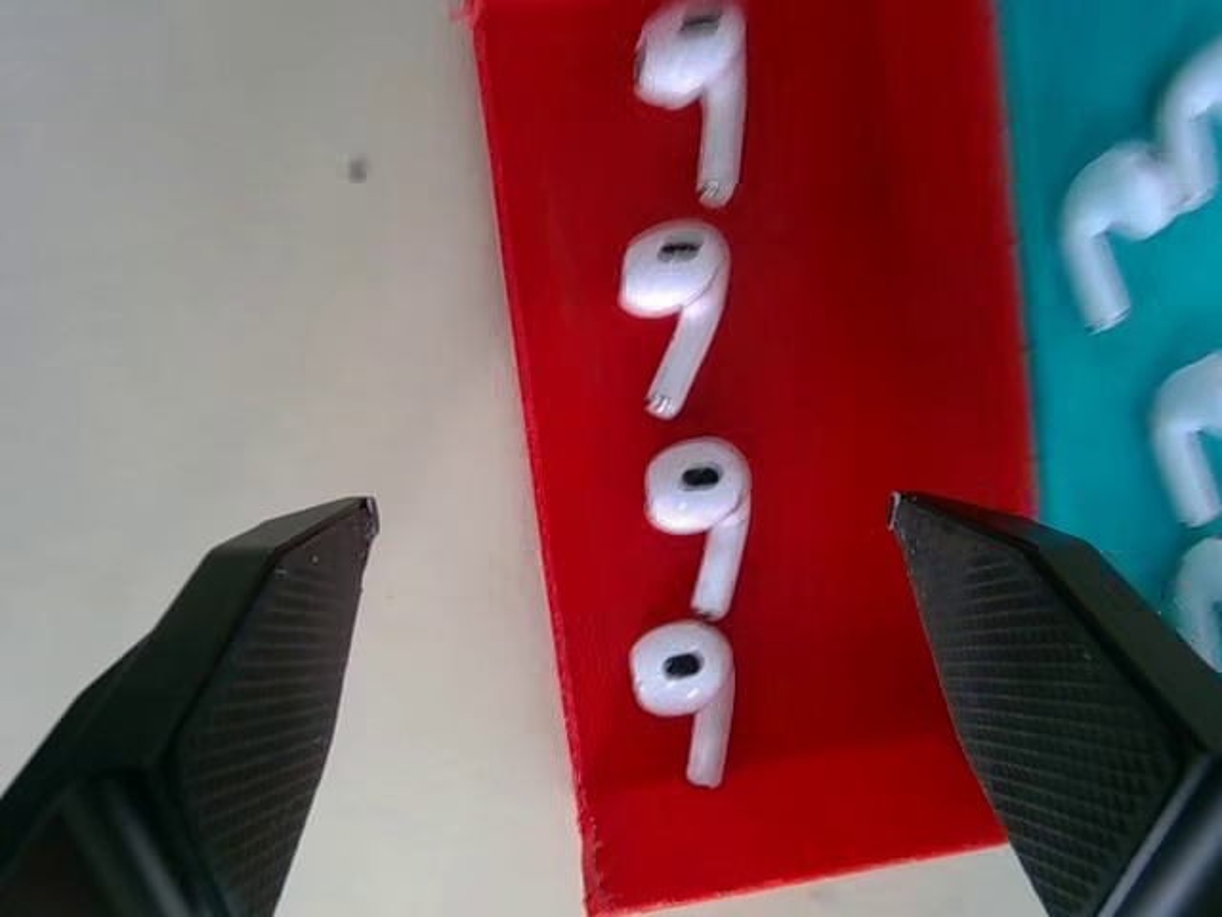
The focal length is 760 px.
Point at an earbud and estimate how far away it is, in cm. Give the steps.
Position in the image: (680, 660)
Edges: (640, 704), (732, 704)
Size in the image = 732 - 640 = 92 px
Actual size ≈ 1.8 cm
Depth = focal length × actual size / size in the image = 760 × 1.8 / 92 = 14.9 cm
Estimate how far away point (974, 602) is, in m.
0.083
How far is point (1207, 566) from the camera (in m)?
0.140
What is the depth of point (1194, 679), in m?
0.060
